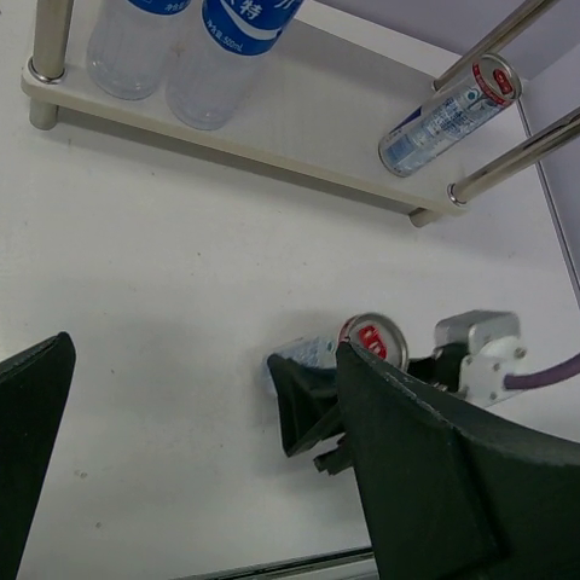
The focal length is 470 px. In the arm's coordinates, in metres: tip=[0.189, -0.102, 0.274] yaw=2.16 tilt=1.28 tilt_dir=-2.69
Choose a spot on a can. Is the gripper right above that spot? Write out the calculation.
Can: pixel (477, 97)
Going straight down, the gripper lands at: (76, 422)
Gap right in the image ~ 0.285 m
Gap up in the image ~ 0.280 m
Image right, in the arm's axes = (cos(yaw), sin(yaw)) = (cos(2.16), sin(2.16)) = (-0.556, 0.831)
Image up, in the arm's axes = (-sin(yaw), cos(yaw)) = (-0.831, -0.556)
Move = gap right * image right + gap up * image up = 0.285 * (-0.556, 0.831) + 0.280 * (-0.831, -0.556) = (-0.391, 0.081) m
Target = tip + move = (0.189, -0.102) + (-0.391, 0.081) = (-0.202, -0.021) m
Distance to move = sqrt((-0.391)**2 + 0.081**2) = 0.399 m
Lined up (within 0.02 m)? 0.399 >= 0.02, so no
